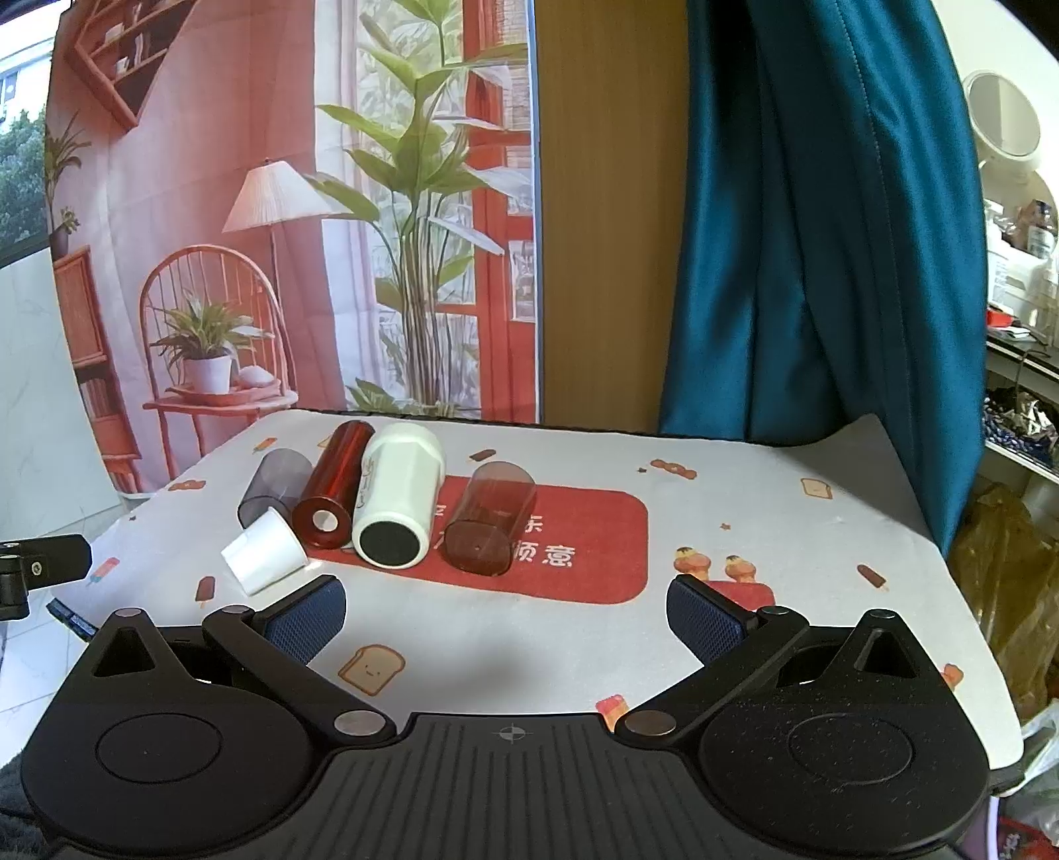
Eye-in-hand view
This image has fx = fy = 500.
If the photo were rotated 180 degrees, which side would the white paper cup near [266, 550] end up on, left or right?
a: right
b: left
a
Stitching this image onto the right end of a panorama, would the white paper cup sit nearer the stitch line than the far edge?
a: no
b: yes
b
